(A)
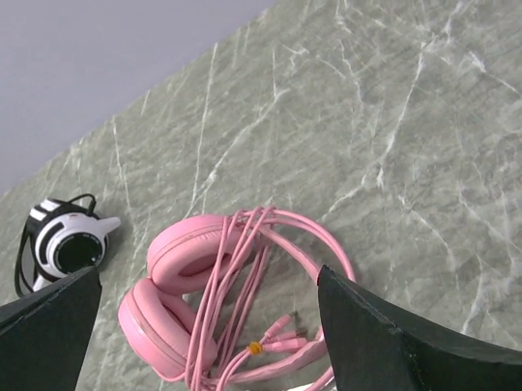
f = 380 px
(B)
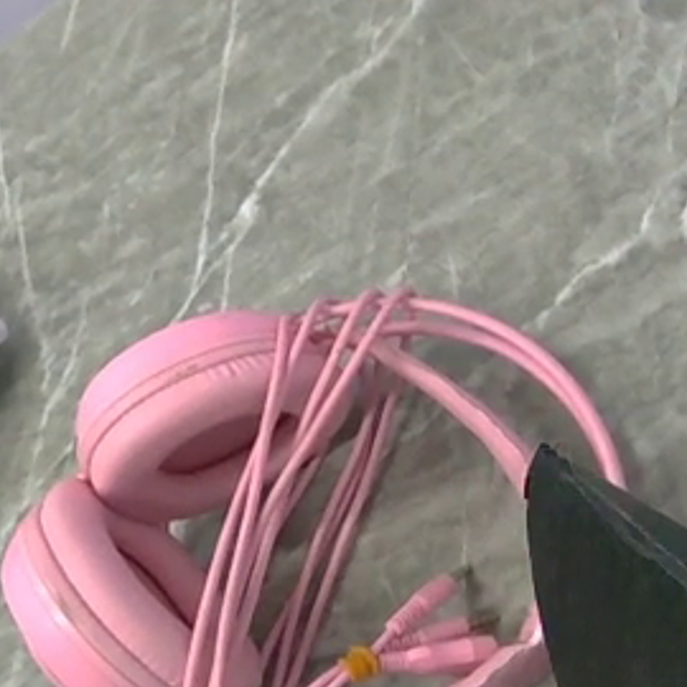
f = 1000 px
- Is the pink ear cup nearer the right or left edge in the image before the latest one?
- Left
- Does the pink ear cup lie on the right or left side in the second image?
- Left
